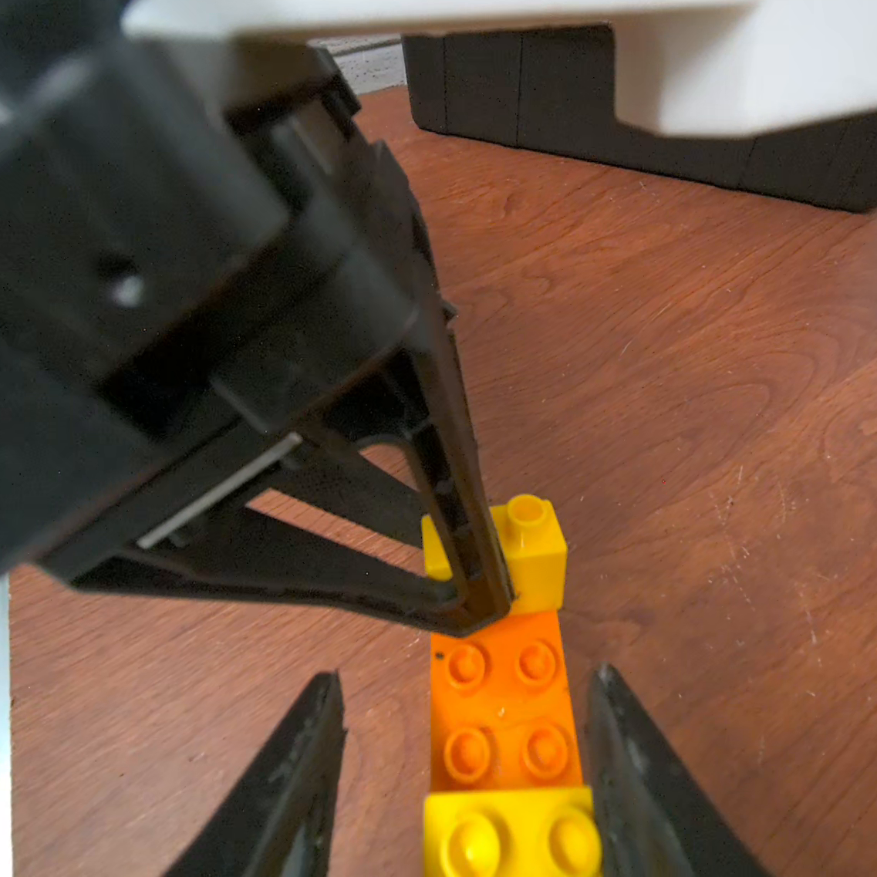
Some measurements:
[request] Looking at this image, if the gripper moves 24 mm forward, will the fingertips stop short of the orange block at (500, 686)? (Y/N)
[reply] N.
[request] Is the gripper pointing at the orange block at (500, 686) with an error of more than 23 mm? (Y/N)
[reply] N.
[request] Considering the location of the small yellow lego brick at (495, 833), what displacement along the camera's left/right, up/down and forward/back would the orange block at (500, 686) need to reach it? Roughly is fine.
[reply] Left: 2 mm, down: 9 mm, back: 26 mm.
